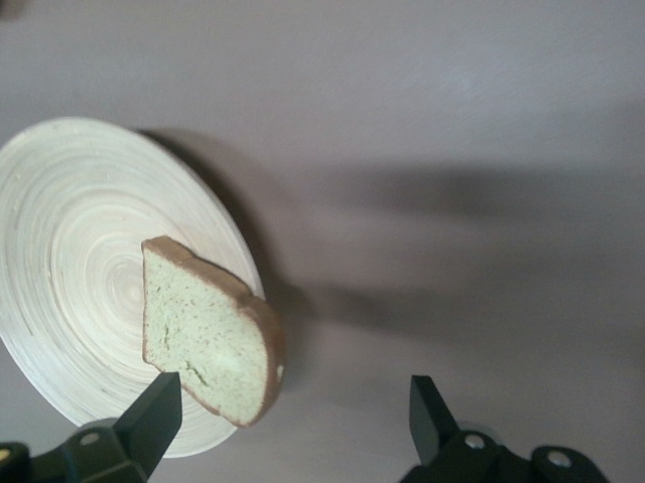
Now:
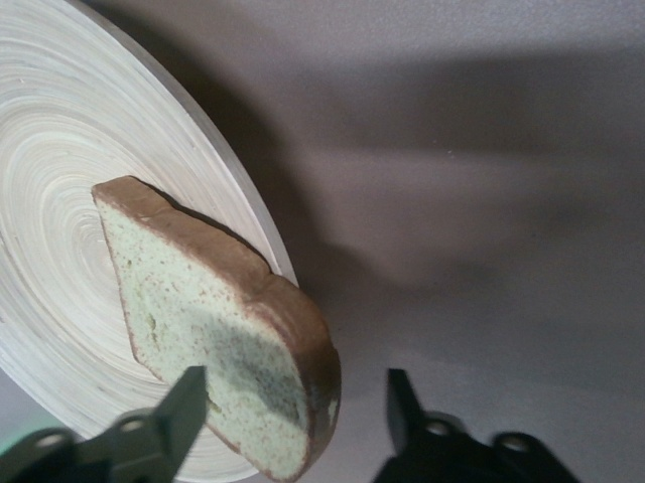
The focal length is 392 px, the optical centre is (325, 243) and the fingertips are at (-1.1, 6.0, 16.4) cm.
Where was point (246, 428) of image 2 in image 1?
[226, 392]
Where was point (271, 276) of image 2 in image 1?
[252, 296]
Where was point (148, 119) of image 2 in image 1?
[188, 207]
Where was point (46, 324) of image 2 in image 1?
[68, 338]
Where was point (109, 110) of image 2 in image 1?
[162, 198]
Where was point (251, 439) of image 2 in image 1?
[229, 399]
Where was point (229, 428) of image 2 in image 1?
[214, 396]
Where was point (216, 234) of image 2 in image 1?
[221, 273]
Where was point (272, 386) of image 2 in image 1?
[248, 357]
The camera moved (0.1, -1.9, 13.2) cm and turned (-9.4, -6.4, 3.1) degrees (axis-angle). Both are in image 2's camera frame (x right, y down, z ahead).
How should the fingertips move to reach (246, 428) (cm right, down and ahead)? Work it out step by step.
In image 1: (226, 392)
Lens distortion: small
Without the rotation = (226, 392) rotated by (9.4, 6.4, -3.1) degrees = (281, 324)
Parallax in y = 324 − 428 = -104 px
Pixels from centre = 324 − 243 = 81 px
Depth = (focal length × move down − pixels from centre × move ahead) / parallax = (392 × (-1.9) − 81 × 13.2) / (-104) = (-744.8 − 1069.2) / (-104) = -1814 / (-104) = 17.4 cm
Right of the camera = (x − centre x) × depth / focal length = (246 − 325) × 17.4 / 392 = -3.5 cm
Down from the camera = (y − centre y) × depth / focal length = (428 − 243) × 17.4 / 392 = 8.2 cm
Offset = (right, down, depth) − fingertips = (-3.5, 8.2, 17.4) − (-1.1, 6.0, 16.4) = (-2.4, 2.2, 1.0) cm
Would closing now pinch that exact spot? no
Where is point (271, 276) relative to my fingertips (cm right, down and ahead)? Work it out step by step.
In image 1: (252, 296)
Lens distortion: small
Without the rotation = (252, 296) rotated by (9.4, 6.4, -3.1) degrees = (298, 234)
Parallax in y = 234 − 276 = -42 px
Pixels from centre = 234 − 243 = -9 px
Depth = (focal length × move down − pixels from centre × move ahead) / parallax = (392 × (-1.9) − (-9) × 13.2) / (-42) = (-744.8 − (-118.8)) / (-42) = -626 / (-42) = 14.9 cm
Right of the camera = (x − centre x) × depth / focal length = (271 − 325) × 14.9 / 392 = -2.1 cm
Down from the camera = (y − centre y) × depth / focal length = (276 − 243) × 14.9 / 392 = 1.3 cm
Offset = (right, down, depth) − fingertips = (-2.1, 1.3, 14.9) − (-1.1, 6.0, 16.4) = (-1.0, -4.7, -1.5) cm
Would closing now pinch that exact spot? no
